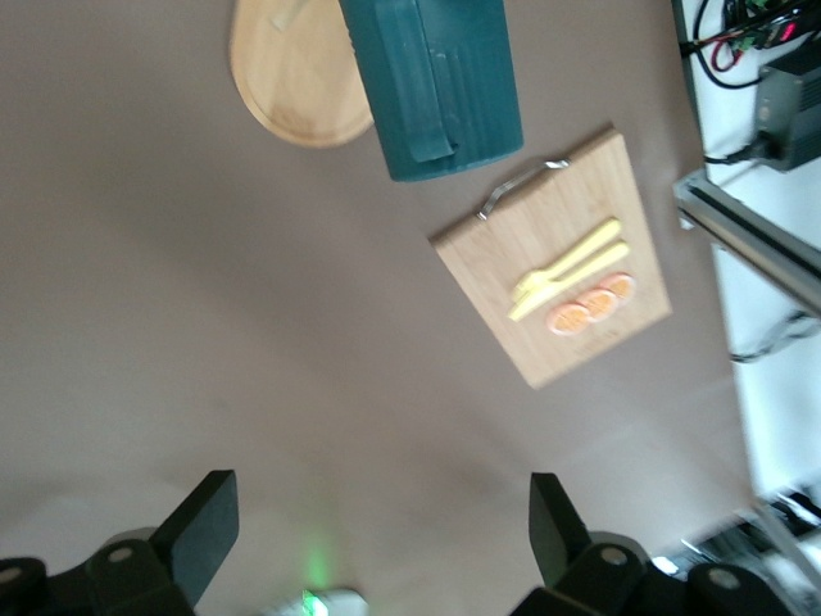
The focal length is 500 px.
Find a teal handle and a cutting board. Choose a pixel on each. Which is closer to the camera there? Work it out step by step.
Teal handle: at (403, 39), depth ≈ 20.6 cm
Cutting board: at (543, 218), depth ≈ 58.5 cm
Comparison: 20.6 < 58.5
Closer: teal handle
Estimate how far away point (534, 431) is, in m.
0.896
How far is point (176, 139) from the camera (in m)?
0.450
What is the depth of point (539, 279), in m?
0.637
